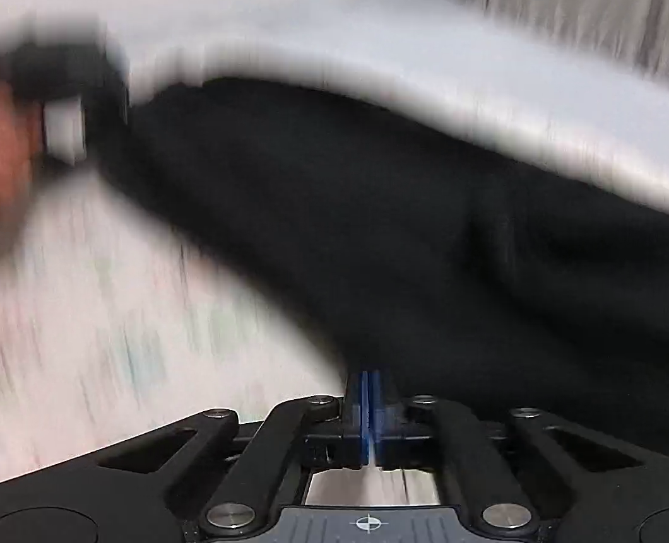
> Are the camera and the point at (81, 169) less than 14 cm apart?
No
> Camera distance of the point at (480, 521)? Round it.
6 cm
> Of the point at (171, 231) and the point at (243, 28), which sits deeper in the scene?
The point at (243, 28)
> Estimate the distance between the camera and the point at (106, 262). Round it.
25 cm
> Answer this for the image: the point at (505, 27) closer to the camera than the point at (305, 62)?
No
> Tell me the distance between the point at (106, 262) and the point at (305, 62). Round it.
41 cm
> Estimate, in the real 3D scene, the distance from the point at (243, 28) to the point at (505, 27). Round it.
66 cm
